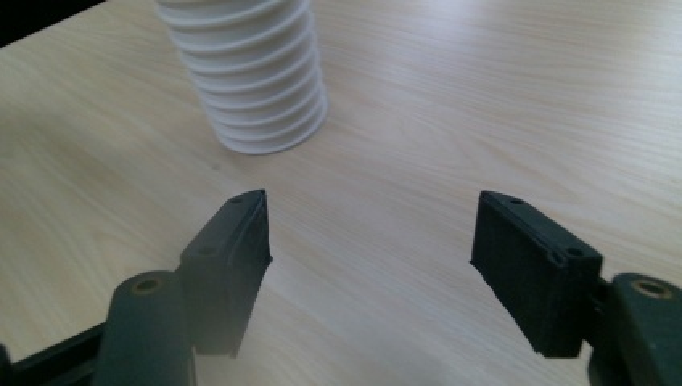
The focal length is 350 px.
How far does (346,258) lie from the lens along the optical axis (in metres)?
0.185

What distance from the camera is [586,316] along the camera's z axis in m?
0.073

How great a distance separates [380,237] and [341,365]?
0.222 feet

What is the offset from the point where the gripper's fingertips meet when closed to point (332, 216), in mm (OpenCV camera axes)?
(-14, 7, 91)

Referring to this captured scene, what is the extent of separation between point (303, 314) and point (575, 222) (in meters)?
0.148

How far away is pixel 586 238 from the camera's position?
0.576 feet

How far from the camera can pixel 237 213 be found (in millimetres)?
88

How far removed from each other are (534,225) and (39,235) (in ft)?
0.898

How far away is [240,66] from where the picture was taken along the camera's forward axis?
195 mm

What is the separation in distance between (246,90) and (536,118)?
191 mm

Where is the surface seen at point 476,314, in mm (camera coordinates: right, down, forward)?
(62, 55, 158)

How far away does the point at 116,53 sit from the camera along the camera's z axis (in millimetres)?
373

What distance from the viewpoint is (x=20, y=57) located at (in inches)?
15.55

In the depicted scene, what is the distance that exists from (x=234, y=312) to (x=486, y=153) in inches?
7.58

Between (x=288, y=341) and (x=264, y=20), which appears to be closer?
(x=288, y=341)

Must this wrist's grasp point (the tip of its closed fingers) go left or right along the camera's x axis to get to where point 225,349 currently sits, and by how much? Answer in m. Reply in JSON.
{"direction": "left", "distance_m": 0.033}

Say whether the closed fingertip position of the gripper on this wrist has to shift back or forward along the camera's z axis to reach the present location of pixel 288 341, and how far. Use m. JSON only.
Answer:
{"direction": "forward", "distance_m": 0.048}

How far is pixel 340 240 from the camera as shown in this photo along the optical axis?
0.192 m

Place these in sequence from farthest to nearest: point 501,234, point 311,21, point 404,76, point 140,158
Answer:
point 404,76 > point 140,158 > point 311,21 > point 501,234

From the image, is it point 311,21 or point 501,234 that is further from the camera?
point 311,21

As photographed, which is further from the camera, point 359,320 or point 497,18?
point 497,18

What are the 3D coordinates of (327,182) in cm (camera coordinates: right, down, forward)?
(-0.8, -0.6, 22.0)

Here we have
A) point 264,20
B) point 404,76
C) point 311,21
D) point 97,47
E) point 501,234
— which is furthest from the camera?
point 97,47

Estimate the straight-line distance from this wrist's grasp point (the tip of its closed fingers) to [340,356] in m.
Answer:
0.078

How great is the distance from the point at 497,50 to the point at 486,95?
0.213 feet

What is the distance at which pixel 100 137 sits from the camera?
0.279 m

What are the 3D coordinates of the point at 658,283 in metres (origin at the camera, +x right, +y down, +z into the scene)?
(0.061, 0.017, 0.066)
